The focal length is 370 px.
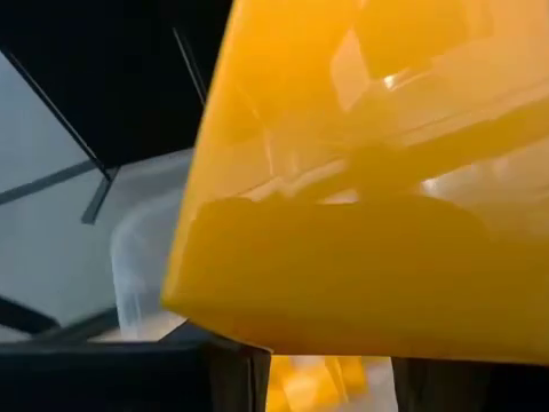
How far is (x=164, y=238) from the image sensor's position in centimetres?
29.6

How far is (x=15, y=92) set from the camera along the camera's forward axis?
81.85 inches

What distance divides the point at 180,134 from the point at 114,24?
18.68 inches

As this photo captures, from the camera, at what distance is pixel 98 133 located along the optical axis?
1405 mm

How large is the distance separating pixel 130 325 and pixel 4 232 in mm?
1702

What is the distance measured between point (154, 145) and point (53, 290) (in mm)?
668

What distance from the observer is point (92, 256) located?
4.642 ft

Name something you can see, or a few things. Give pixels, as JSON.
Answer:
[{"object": "yellow block", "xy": [384, 195]}]

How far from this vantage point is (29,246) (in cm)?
149.5

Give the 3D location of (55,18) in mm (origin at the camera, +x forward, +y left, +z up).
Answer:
(1068, 637, 543)

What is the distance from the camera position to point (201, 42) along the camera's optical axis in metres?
1.221

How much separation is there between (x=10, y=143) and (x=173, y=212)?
6.707ft

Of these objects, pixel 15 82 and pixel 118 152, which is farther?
pixel 15 82

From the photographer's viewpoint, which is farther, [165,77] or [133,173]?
[133,173]

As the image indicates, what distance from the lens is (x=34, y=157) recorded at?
1787mm

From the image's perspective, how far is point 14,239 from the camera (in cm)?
153.1

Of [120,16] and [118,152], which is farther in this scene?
[118,152]

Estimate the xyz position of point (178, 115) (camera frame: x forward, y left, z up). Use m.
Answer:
(1.424, 0.367, 0.349)
